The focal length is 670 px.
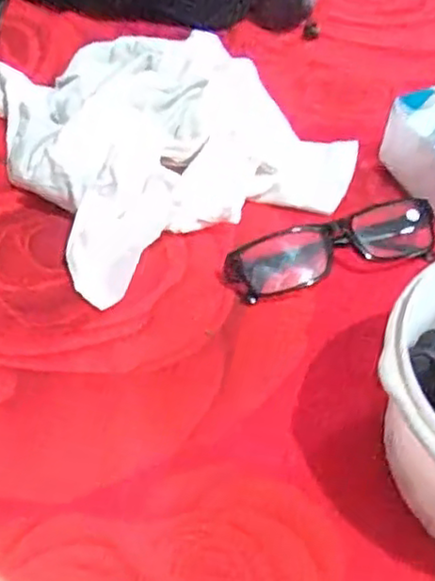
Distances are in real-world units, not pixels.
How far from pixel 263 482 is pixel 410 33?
0.541 metres

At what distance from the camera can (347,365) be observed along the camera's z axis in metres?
0.365

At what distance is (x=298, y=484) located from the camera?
12.30 inches

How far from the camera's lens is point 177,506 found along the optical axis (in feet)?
0.990

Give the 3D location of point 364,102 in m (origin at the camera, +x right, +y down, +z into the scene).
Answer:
(0.119, -0.150, 0.564)

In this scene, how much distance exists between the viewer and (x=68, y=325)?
14.86 inches

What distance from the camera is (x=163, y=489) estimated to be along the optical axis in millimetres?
308

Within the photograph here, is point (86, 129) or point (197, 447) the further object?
point (86, 129)

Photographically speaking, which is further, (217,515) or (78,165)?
(78,165)

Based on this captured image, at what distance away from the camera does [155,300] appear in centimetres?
40.0

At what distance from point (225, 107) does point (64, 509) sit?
0.278m

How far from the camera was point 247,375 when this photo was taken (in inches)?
14.27

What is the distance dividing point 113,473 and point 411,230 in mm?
252

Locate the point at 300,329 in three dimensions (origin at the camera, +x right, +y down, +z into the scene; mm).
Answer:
(47, 23, 381)

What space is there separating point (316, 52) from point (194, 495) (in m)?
0.476

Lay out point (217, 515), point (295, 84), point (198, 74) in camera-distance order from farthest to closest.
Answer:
point (295, 84)
point (198, 74)
point (217, 515)

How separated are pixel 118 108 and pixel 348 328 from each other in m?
0.220

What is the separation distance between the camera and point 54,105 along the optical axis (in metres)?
0.518

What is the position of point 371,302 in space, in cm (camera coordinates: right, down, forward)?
(9.0, 0.8, 39.6)

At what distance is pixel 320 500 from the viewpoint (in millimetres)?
305

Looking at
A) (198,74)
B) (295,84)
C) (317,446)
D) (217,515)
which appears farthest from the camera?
(295,84)

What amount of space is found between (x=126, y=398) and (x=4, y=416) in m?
0.062

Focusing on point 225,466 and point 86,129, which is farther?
point 86,129
